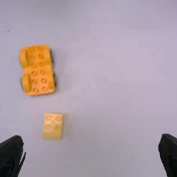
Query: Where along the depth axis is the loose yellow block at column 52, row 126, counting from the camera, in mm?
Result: 253 mm
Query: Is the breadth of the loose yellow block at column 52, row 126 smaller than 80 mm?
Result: yes
